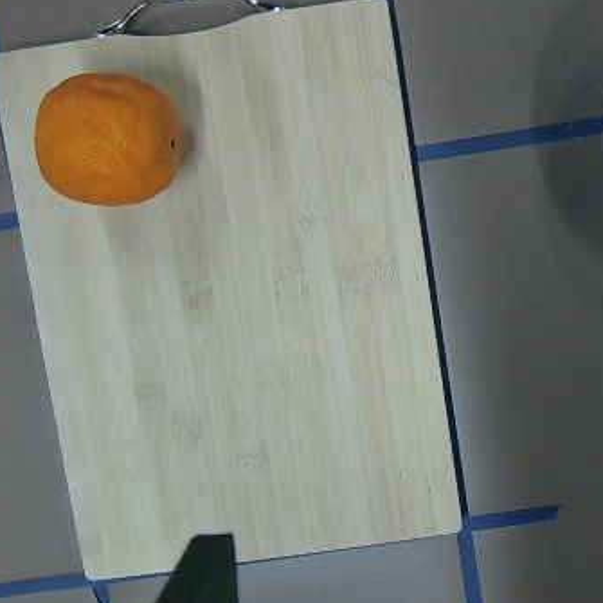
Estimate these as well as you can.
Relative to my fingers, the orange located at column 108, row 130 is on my left.
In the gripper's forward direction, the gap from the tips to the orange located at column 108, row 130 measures 29.2 centimetres.
